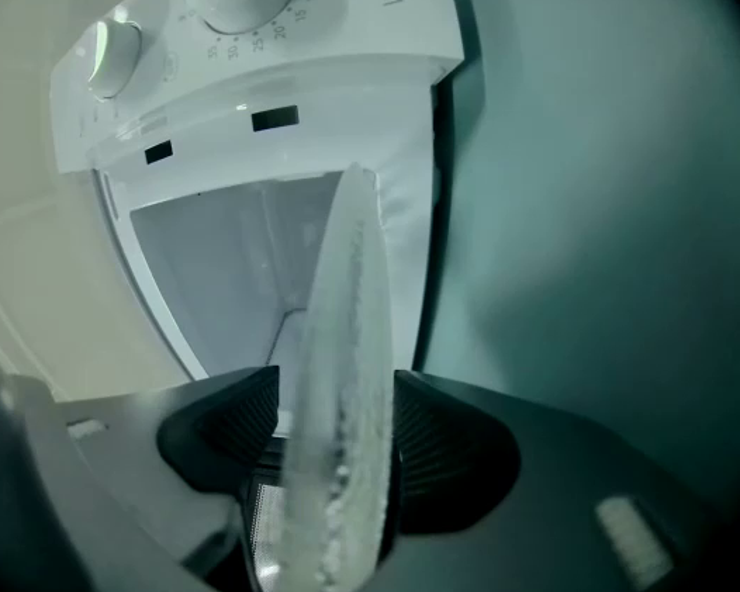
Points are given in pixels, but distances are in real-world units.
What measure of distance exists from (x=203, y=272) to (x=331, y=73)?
20.6 centimetres

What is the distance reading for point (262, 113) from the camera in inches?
2.75

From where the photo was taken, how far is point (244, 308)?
267mm

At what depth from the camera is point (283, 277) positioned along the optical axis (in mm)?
393

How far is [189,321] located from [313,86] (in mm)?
205

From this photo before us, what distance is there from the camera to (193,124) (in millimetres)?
65

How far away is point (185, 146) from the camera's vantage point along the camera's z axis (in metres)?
0.072

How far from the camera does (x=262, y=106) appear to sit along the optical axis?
6.8 cm

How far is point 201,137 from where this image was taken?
71 mm

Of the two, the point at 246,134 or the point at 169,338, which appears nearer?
the point at 246,134

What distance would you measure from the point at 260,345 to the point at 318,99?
0.337m

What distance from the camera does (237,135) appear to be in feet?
0.245

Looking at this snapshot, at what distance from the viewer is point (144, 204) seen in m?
0.086

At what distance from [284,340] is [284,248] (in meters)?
0.177

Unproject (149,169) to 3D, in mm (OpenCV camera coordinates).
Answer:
(-132, -75, 74)

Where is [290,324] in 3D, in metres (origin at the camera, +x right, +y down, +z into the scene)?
(-0.159, 0.059, 0.411)

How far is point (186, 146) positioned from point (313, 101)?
0.074 meters

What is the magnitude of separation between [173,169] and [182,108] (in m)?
0.035

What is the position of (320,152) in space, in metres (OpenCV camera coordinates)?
(-0.022, -0.069, 0.086)

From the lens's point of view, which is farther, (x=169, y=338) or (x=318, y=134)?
(x=169, y=338)
